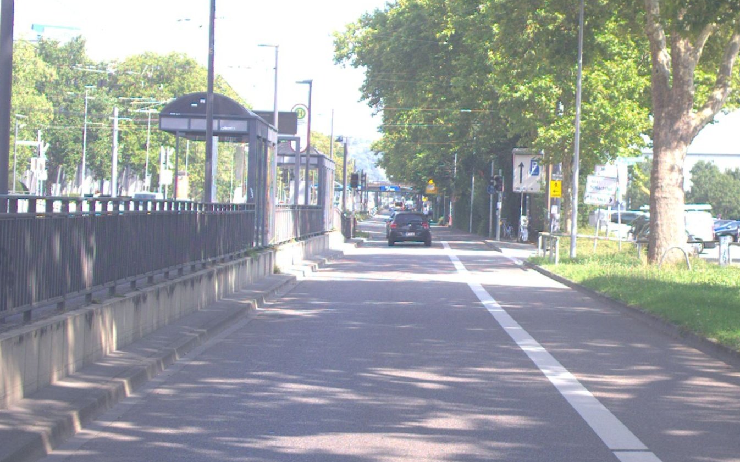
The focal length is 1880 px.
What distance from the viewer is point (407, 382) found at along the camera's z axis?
53.1 ft

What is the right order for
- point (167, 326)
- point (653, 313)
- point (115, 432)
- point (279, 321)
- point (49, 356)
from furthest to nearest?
point (653, 313)
point (279, 321)
point (167, 326)
point (49, 356)
point (115, 432)

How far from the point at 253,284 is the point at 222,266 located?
14.7 ft

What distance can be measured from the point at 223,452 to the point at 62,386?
9.29 feet

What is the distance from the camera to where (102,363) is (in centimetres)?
1611

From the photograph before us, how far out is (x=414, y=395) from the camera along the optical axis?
15239 mm

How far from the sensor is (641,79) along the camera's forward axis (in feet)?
223

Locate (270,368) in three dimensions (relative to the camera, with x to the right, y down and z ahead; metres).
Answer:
(-0.92, 1.27, 17.47)

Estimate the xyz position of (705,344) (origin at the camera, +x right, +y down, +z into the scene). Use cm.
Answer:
(374, 125, 2091)

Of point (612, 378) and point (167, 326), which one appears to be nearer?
point (612, 378)

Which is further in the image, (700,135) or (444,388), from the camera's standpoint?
(700,135)

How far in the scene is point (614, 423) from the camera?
13371mm

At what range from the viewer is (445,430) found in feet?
42.1

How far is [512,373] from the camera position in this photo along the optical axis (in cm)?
1705

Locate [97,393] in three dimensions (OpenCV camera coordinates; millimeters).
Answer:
(-2010, 1190, 13959)

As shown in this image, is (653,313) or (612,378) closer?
(612,378)

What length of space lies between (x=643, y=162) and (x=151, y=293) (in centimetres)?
5051

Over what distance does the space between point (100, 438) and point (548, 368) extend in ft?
20.8

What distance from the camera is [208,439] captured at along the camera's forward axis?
12.3m

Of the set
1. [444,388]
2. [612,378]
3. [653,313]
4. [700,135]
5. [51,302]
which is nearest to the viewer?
[51,302]

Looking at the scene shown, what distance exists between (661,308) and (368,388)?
11036 mm

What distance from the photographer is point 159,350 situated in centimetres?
1791

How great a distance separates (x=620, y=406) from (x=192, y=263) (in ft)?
31.9
